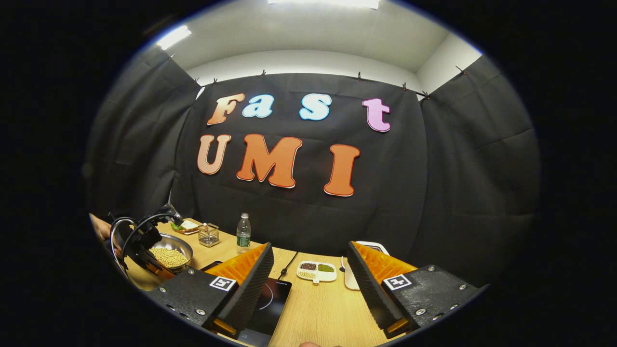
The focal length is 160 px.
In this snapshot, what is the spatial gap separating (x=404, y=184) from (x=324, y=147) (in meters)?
0.510

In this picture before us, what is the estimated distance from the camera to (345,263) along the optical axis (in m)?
0.580

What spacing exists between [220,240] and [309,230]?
0.489 meters

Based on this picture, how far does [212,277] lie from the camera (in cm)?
6.2

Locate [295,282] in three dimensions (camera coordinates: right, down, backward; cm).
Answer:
(-5.1, 40.8, -41.3)

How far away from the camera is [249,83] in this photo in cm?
95.7

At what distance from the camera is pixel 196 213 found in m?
0.914

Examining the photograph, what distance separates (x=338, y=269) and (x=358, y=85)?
48.94 inches

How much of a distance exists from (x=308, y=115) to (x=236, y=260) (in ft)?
2.974

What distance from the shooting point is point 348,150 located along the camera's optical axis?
0.808 m

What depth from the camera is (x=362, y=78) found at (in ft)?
2.963

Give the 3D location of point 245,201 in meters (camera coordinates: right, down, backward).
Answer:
(-0.380, 0.162, -0.851)

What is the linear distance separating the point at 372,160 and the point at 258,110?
79.0cm

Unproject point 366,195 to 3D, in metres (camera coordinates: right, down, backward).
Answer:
(0.296, 0.110, -0.776)

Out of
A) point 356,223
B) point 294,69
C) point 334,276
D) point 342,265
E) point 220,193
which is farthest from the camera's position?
point 294,69

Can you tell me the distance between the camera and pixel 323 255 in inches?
30.09

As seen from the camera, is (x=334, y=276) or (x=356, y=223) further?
(x=356, y=223)

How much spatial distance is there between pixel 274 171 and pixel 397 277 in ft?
2.684

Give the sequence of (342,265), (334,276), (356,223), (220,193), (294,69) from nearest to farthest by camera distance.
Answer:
(334,276) < (342,265) < (356,223) < (220,193) < (294,69)

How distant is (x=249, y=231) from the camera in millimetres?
585

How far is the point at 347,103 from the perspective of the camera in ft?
2.800

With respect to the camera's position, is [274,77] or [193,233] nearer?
[193,233]

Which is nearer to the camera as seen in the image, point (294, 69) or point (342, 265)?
point (342, 265)
